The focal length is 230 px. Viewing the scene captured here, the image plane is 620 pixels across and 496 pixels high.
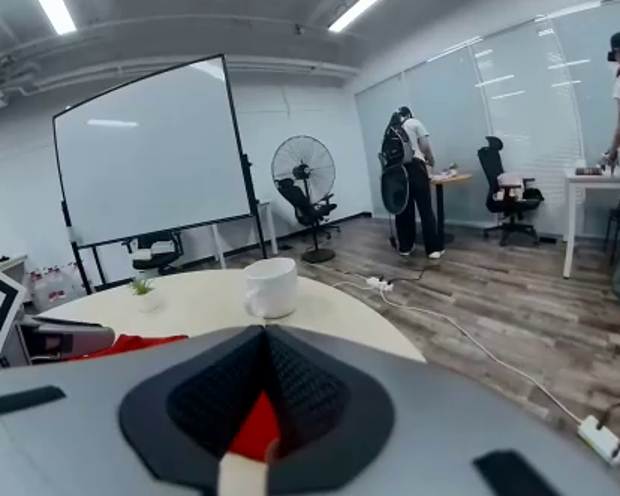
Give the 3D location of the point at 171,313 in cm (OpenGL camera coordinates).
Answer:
(-30.2, -15.7, -44.1)

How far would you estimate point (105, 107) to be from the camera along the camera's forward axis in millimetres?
778

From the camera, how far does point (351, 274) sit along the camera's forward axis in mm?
2210

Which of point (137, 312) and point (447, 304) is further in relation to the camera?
point (447, 304)

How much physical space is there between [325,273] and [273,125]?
8.189 feet

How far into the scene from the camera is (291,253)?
3004mm

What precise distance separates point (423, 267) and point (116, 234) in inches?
96.62

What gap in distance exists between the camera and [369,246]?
2891mm

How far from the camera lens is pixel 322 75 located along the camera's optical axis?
11.415 feet

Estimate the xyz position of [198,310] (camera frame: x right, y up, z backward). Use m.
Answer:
(-0.238, -0.144, -0.452)

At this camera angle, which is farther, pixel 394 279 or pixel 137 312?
pixel 394 279

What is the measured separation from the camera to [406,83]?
2.847m

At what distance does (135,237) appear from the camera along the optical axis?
1.045 m

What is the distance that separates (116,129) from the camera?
2.744 ft

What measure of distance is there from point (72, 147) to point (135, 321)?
4.266 feet

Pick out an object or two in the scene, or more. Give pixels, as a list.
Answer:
- desk (599, 180)

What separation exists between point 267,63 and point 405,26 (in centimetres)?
220.1

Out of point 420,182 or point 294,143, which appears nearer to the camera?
point 420,182
